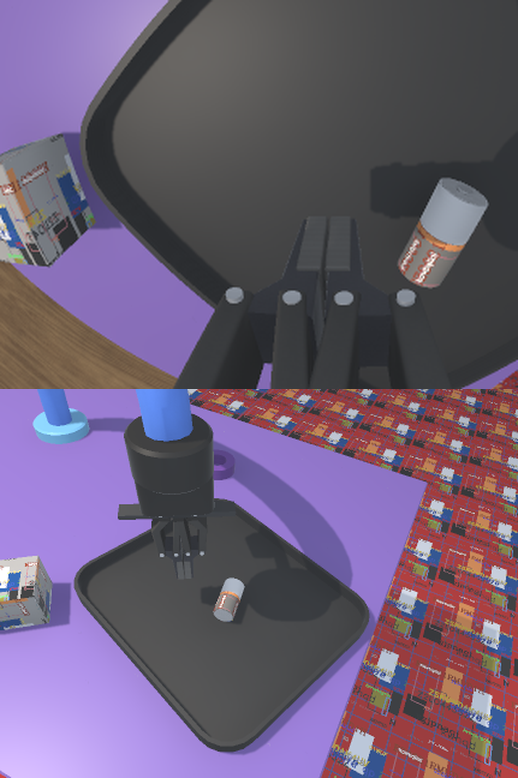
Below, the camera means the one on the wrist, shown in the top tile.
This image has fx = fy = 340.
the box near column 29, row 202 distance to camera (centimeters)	17.2
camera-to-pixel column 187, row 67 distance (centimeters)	15.6
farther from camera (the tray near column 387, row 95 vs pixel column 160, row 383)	pixel column 160, row 383
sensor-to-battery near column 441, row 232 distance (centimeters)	13.6
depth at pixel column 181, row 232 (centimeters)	20.3
